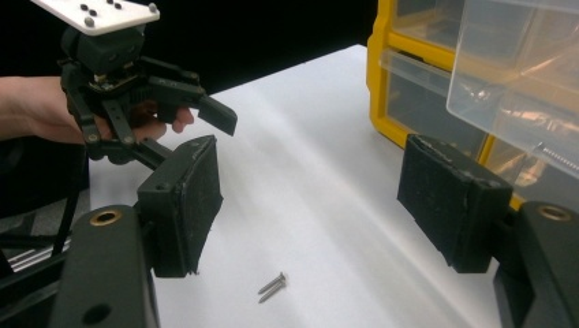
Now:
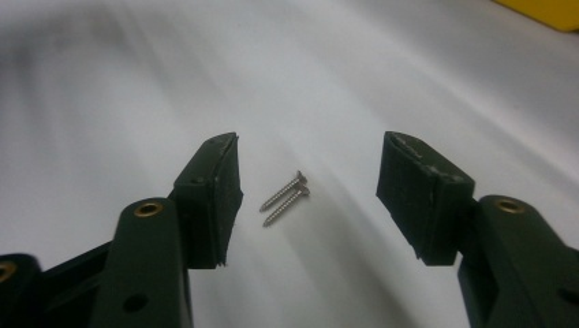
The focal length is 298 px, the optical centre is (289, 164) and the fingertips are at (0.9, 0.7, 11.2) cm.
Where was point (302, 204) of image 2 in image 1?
[281, 291]
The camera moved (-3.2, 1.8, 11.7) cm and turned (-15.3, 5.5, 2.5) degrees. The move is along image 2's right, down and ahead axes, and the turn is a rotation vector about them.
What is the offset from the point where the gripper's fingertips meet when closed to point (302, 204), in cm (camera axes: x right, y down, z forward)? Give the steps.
In image 1: (281, 291)
Lens distortion: small
With the camera's turn undone = (281, 291) rotated by (15.3, -5.5, -2.5) degrees = (257, 206)
Disparity in x = 257 − 302 = -45 px
Pixels from centre = 257 − 289 = -32 px
Depth = (focal length × move right − pixels from centre × move ahead) ÷ disparity = (298 × (-3.2) − (-32) × 11.7) ÷ (-45) = (-953.6 − (-374.4)) ÷ (-45) = -579.2 ÷ (-45) = 12.9 cm
Right of the camera = (x − centre x) × depth ÷ focal length = (302 − 289) × 12.9 ÷ 298 = 0.6 cm
Down from the camera = (y − centre y) × depth ÷ focal length = (204 − 164) × 12.9 ÷ 298 = 1.7 cm
From the fingertips = (right, down, depth) − fingertips = (0.6, 1.7, 12.9) − (0.9, 0.7, 11.2) = (-0.3, 1.0, 1.7) cm
Between the fingers? maybe
